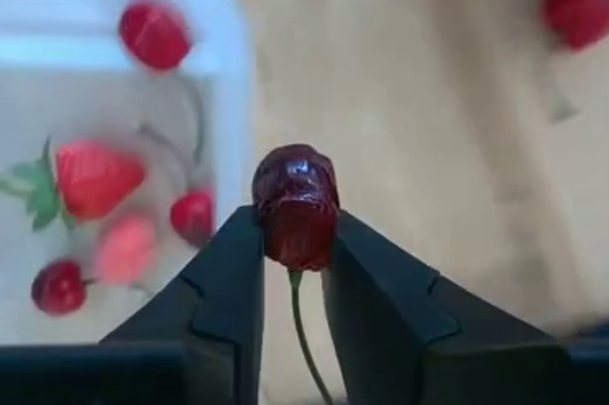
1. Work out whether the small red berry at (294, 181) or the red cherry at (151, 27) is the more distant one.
The red cherry.
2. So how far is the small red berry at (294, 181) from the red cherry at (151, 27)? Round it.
11 cm.
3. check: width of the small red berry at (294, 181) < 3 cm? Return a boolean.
True
